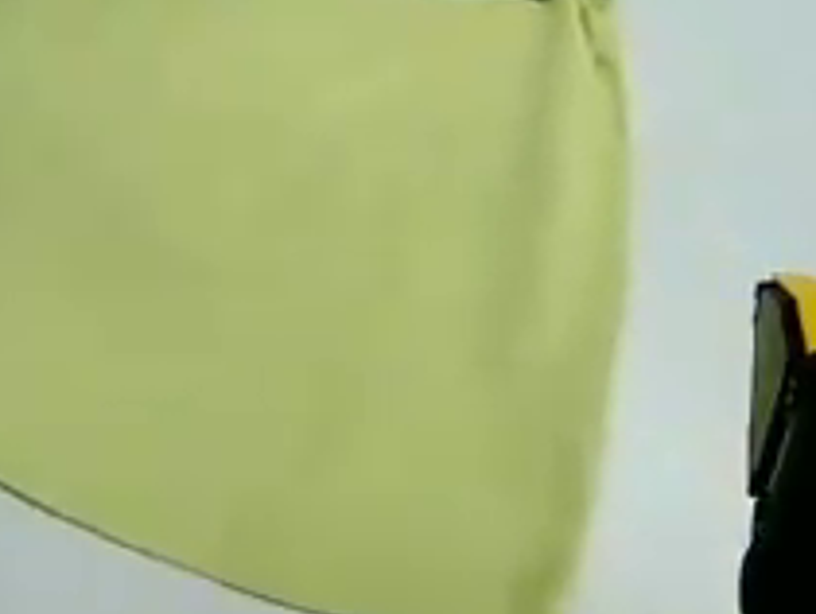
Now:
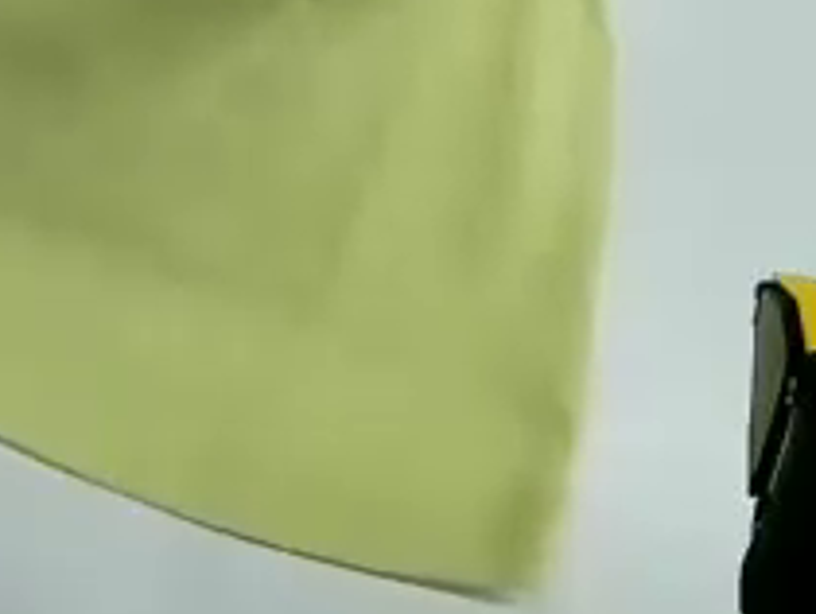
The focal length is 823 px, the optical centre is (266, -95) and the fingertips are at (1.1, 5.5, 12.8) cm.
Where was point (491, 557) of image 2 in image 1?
out of view
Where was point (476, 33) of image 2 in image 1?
[501, 128]
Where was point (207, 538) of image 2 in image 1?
[234, 599]
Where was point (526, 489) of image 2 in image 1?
[543, 558]
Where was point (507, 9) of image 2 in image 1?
[532, 108]
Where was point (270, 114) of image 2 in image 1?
[298, 198]
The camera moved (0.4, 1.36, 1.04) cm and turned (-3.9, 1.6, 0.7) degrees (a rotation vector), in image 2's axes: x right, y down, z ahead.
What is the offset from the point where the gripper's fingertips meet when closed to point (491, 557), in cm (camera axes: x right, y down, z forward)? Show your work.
In image 1: out of view, so can't triangulate
Estimated depth ~ 13.4 cm
Right of the camera ~ 5.0 cm
Down from the camera ~ 14.4 cm
Offset = (right, down, depth) - fingertips = (5.0, 14.4, 13.4) - (1.1, 5.5, 12.8) = (3.9, 8.9, 0.6) cm
Between the fingers? no
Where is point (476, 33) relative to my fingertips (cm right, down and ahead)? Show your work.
In image 1: (501, 128)
Lens distortion: too large to triangulate
Estimated depth ~ 25.5 cm
Right of the camera ~ 6.7 cm
Down from the camera ~ 4.1 cm
Offset = (right, down, depth) - fingertips = (6.7, 4.1, 25.5) - (1.1, 5.5, 12.8) = (5.6, -1.4, 12.7) cm
Between the fingers? no
